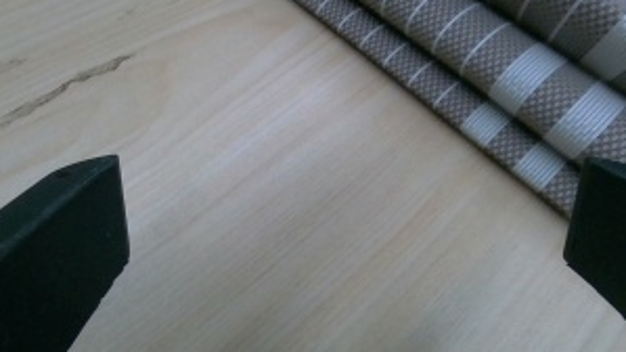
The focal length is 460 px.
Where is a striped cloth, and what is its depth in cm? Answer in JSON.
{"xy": [585, 122], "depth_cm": 14.0}
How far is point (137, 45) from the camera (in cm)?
18.4
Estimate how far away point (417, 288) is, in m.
0.14
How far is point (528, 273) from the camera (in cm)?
14.3
